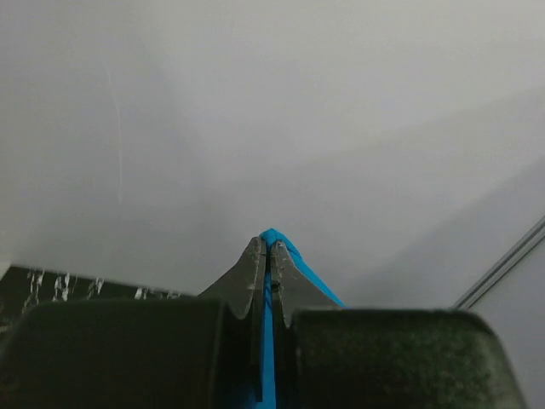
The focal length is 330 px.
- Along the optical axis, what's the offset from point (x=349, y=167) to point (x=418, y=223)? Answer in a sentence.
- It's 11.2 cm deeper.
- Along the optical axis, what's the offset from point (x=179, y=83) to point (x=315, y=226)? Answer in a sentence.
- It's 20.7 cm deeper.
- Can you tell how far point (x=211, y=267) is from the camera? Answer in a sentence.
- That's 77.0 cm.
